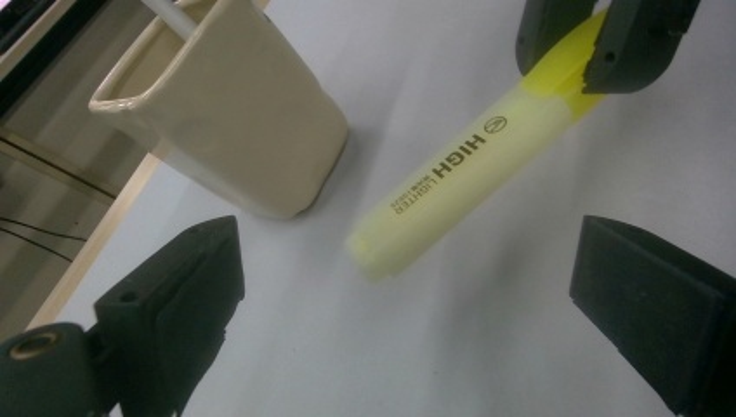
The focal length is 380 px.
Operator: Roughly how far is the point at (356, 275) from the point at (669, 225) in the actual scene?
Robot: 13.2 cm
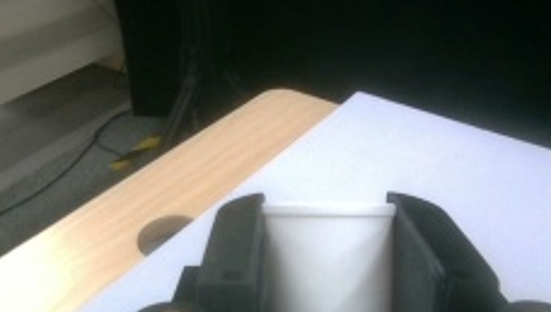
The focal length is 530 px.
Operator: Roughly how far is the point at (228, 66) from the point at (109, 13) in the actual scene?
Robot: 55.9 cm
